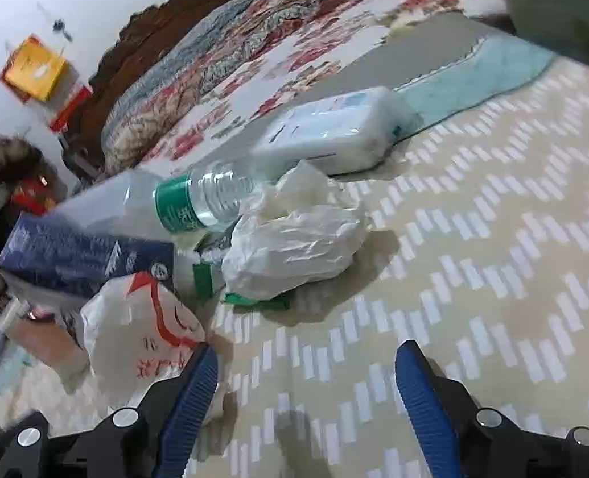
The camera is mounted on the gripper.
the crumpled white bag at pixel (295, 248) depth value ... 14.6 cm
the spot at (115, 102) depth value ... 189.8 cm
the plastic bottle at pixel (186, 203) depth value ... 20.9 cm
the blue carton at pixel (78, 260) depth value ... 17.5 cm
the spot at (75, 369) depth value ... 25.8 cm
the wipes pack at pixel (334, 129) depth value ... 20.6 cm
